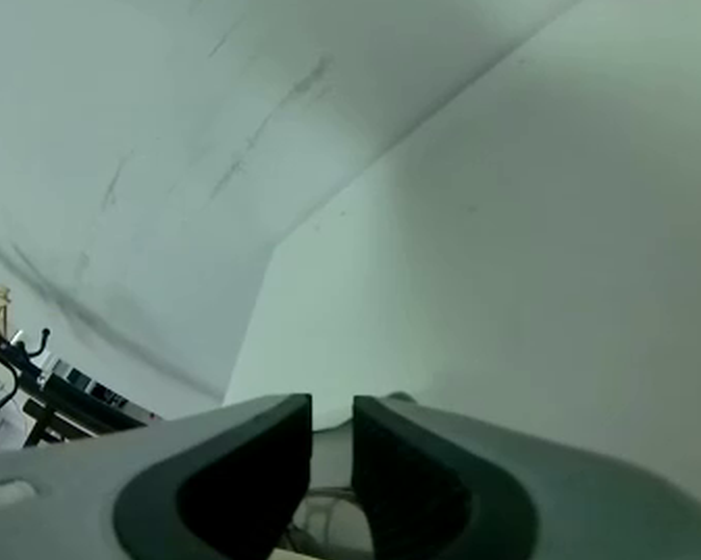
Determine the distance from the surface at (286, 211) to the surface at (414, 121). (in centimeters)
24
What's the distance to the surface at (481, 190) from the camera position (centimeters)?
23
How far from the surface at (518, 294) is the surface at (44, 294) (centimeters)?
116
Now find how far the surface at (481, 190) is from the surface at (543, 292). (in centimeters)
11
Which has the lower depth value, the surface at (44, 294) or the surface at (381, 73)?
surface at (381, 73)
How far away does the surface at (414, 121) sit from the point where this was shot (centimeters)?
38
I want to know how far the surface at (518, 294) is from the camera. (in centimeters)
16
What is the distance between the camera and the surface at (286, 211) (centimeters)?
48
